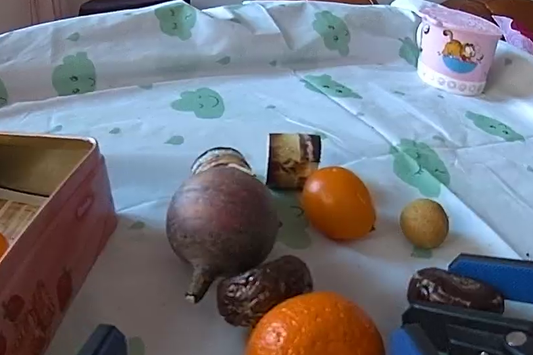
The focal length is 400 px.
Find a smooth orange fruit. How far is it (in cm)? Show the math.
Location: (336, 200)
Edges: (321, 168), (354, 240)
Apparent span = √((354 - 321)² + (240 - 168)²) = 79 px
Actual span ≈ 4.0 cm
Depth = focal length · actual span / apparent span = 400 · 4.0 / 79 = 20.3 cm
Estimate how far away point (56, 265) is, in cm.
15.3
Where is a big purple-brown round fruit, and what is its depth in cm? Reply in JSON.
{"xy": [222, 228], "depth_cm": 15.4}
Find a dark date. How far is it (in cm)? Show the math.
Location: (265, 289)
Edges: (218, 310), (311, 273)
Apparent span = √((311 - 218)² + (310 - 273)²) = 100 px
Actual span ≈ 3.7 cm
Depth = focal length · actual span / apparent span = 400 · 3.7 / 100 = 14.8 cm
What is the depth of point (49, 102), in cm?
32.6
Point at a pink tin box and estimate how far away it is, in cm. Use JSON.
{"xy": [37, 287], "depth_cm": 13.9}
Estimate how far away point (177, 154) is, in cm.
26.2
